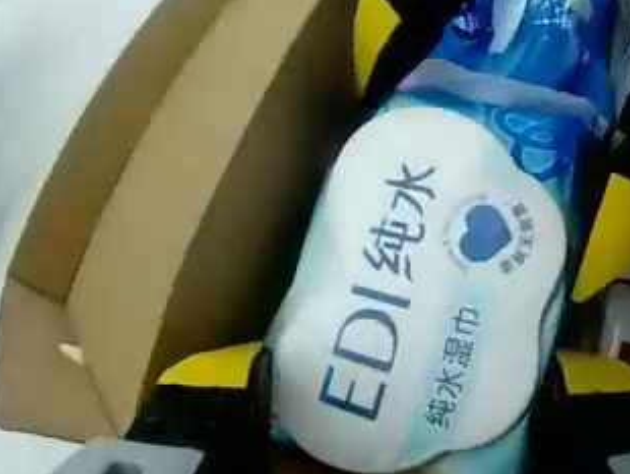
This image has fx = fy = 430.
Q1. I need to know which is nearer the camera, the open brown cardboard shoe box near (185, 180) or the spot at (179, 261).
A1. spot at (179, 261)

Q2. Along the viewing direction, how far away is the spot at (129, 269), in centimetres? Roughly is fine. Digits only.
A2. 15

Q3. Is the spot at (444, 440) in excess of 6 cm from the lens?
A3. Yes.

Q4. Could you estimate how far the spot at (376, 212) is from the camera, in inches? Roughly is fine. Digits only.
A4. 5

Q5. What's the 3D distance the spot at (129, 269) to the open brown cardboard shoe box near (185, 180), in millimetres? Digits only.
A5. 40

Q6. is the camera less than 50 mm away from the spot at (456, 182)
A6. No.

